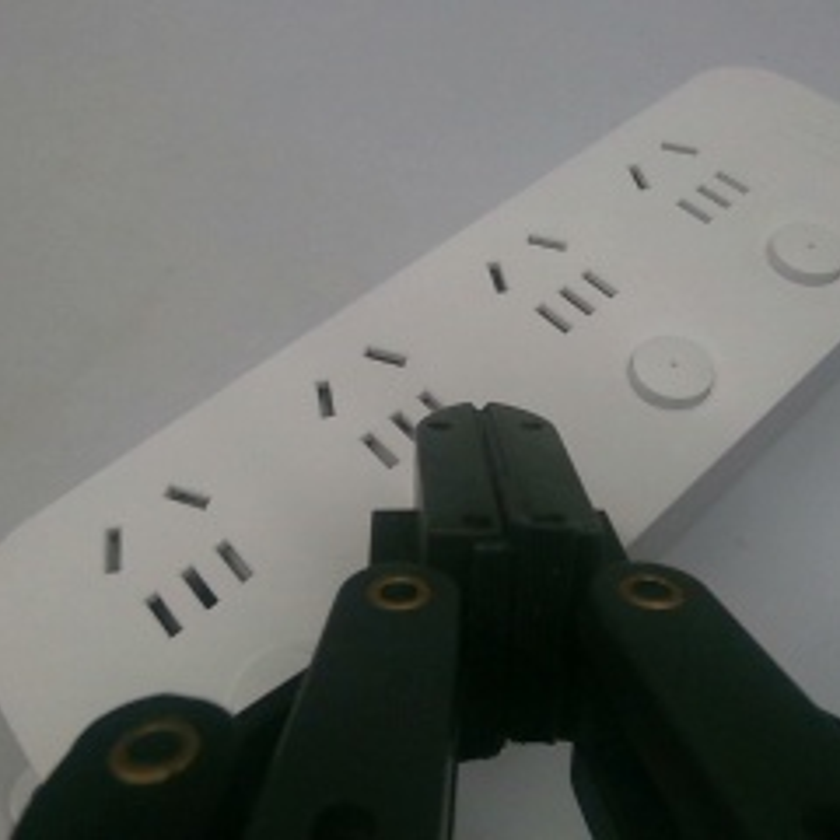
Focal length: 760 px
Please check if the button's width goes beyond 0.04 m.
No
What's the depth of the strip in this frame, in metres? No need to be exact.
~0.14 m
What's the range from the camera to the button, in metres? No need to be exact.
~0.13 m
